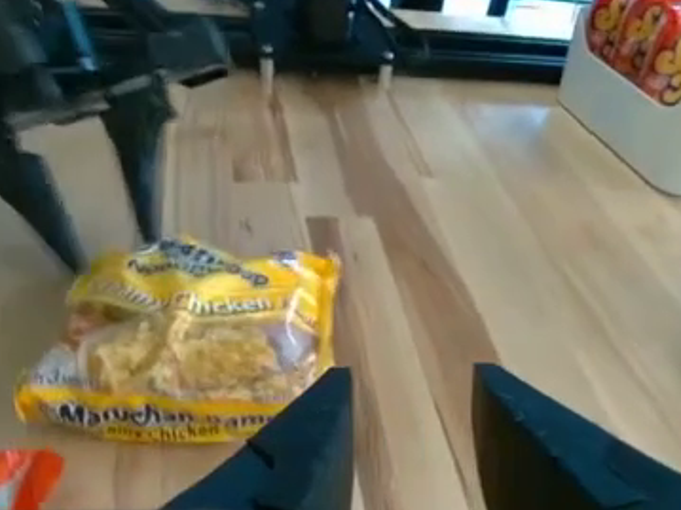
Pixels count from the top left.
Could you estimate how far the yellow packet at <190, 349> is from the camera? 24.5 centimeters, roughly.
Is it the point at <122, 317> or the point at <549, 205> that's farther from the camera? My answer is the point at <549, 205>.
Tell me by how much the point at <370, 19> is farther from the camera than the point at <183, 120>. Looks like 11.5 centimeters.
How long would a straight line from the point at <122, 317> to the yellow packet at <190, 349> be? My estimate is 3.8 centimeters.
I'd like the distance from the camera to the point at <583, 27>. 54.7 centimeters or so.
Do you think the point at <484, 19> or the point at <412, 463> is closer to the camera? The point at <412, 463> is closer to the camera.
